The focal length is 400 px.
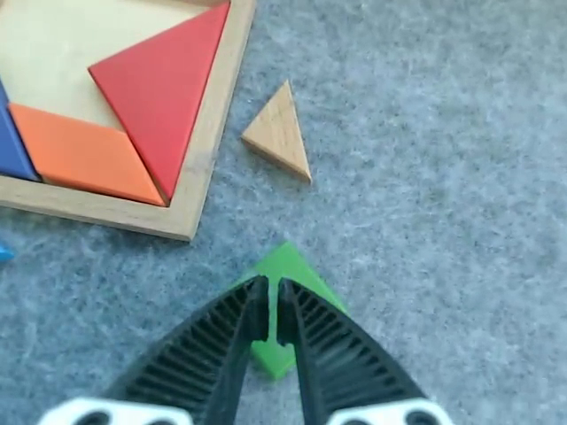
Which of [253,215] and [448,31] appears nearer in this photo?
[253,215]

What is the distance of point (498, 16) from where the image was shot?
197 millimetres

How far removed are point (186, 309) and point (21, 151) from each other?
8.5 cm

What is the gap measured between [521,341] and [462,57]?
12.6cm

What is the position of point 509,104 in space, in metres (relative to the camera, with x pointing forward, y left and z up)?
(0.181, -0.097, 0.049)

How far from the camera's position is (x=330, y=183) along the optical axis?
16.4 centimetres

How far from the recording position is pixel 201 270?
15.0 centimetres

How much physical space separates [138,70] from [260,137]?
2.24 inches

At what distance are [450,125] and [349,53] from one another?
5.6cm

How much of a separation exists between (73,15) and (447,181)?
0.590 feet

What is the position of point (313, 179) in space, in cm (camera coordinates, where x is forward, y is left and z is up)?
(16.4, -0.8, 1.4)

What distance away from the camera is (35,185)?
0.147 metres

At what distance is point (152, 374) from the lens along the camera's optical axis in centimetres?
8.6

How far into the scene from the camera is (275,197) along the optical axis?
0.161 m

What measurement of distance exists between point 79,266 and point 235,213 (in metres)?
0.060

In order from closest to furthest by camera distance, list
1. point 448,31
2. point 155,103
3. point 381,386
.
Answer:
point 381,386 < point 155,103 < point 448,31

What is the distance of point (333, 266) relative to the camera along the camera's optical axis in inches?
6.03

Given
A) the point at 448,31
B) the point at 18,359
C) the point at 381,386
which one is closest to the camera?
the point at 381,386

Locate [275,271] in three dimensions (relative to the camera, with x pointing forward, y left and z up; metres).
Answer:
(0.142, 0.007, -0.021)

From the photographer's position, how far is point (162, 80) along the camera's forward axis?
163mm

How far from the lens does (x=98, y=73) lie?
0.161m

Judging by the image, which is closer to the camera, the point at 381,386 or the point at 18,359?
the point at 381,386
